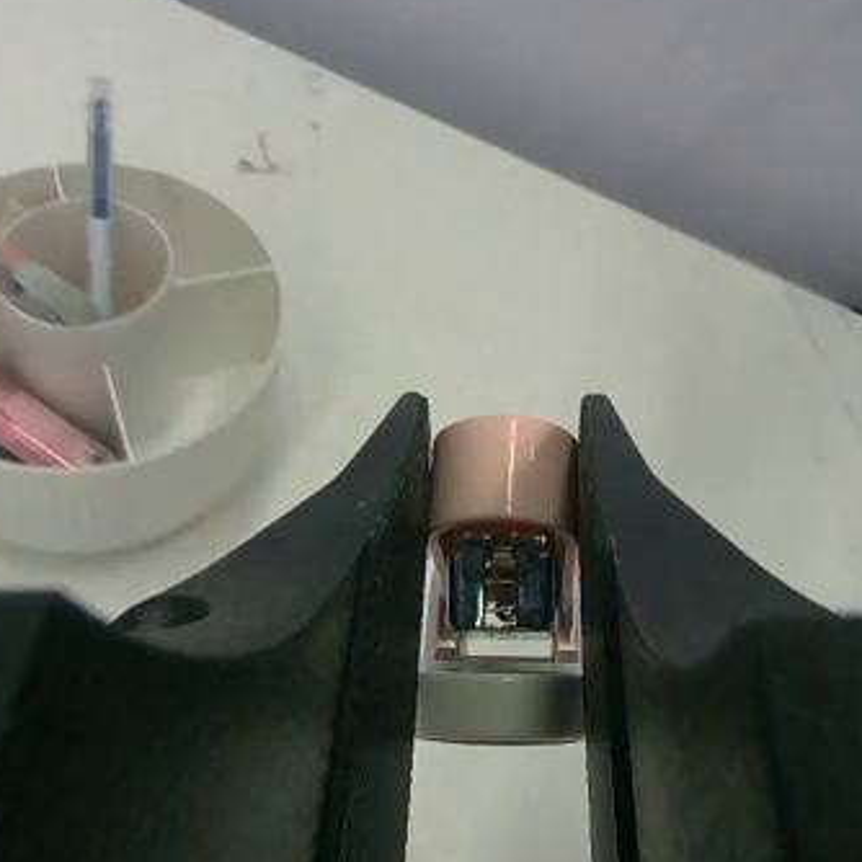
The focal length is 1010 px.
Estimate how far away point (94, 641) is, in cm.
4.0
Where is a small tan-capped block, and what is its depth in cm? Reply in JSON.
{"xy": [504, 478], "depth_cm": 13.2}
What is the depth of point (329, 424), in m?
0.49
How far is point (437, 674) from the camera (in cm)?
12.7
